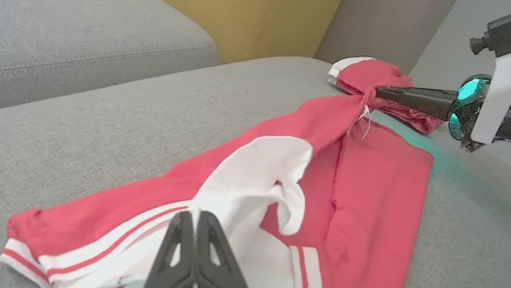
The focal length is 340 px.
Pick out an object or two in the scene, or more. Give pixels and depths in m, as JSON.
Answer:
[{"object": "garment", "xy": [367, 208], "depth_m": 0.285}]

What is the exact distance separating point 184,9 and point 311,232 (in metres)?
0.703

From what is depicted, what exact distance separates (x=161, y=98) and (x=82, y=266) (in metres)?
0.236

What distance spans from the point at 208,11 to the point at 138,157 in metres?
0.596

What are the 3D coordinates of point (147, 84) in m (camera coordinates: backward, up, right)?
(-0.387, 0.068, -0.123)

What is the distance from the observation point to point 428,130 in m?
0.518

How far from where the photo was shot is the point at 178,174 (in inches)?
9.09

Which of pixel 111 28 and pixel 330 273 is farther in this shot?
pixel 111 28

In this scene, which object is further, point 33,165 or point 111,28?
point 111,28

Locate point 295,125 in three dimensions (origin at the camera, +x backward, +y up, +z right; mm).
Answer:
(-332, 17, 36)

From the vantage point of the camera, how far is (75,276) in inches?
5.69

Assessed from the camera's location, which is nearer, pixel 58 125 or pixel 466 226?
pixel 58 125

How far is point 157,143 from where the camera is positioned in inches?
11.11

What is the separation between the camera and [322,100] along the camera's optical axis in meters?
0.394

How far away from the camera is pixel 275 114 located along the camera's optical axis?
1.293ft

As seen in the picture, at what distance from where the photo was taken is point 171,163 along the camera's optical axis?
26.2cm

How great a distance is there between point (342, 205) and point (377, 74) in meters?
0.335

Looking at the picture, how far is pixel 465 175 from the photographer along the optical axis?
18.13 inches
